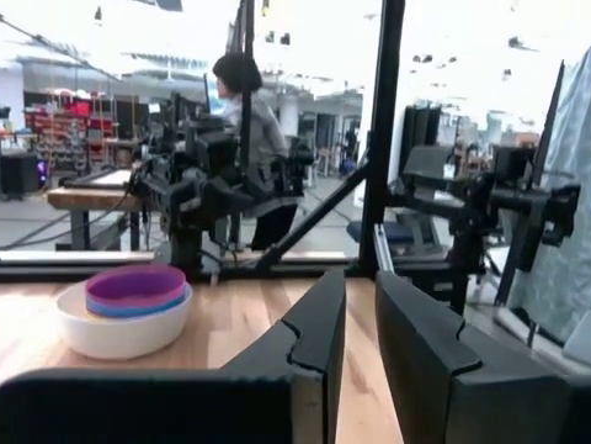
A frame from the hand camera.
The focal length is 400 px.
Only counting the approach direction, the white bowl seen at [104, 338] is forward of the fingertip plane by 0.277 m.
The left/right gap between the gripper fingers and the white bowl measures 0.261 m to the left.
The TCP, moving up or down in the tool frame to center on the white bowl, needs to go 0.215 m down.
